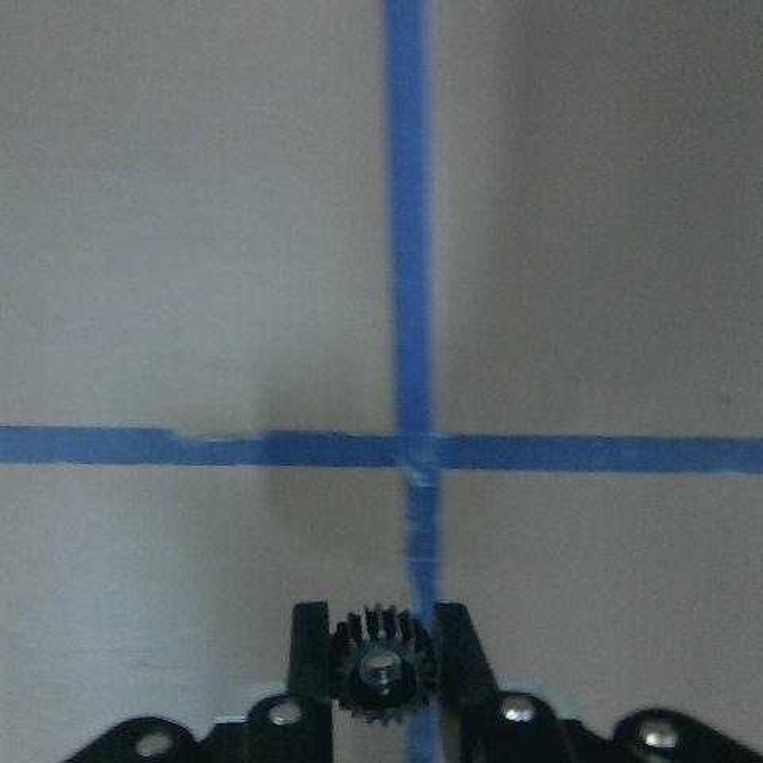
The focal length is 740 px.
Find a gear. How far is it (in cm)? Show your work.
Position in the image: (383, 655)
Endpoints: (375, 608), (392, 718)
Apparent size = √((392 - 375)² + (718 - 608)²) = 111 px
Actual size ≈ 2.2 cm
Depth = focal length × actual size / apparent size = 740 × 2.2 / 111 = 14.7 cm
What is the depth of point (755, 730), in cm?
21.4
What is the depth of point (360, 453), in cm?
19.7
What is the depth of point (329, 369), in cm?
19.2
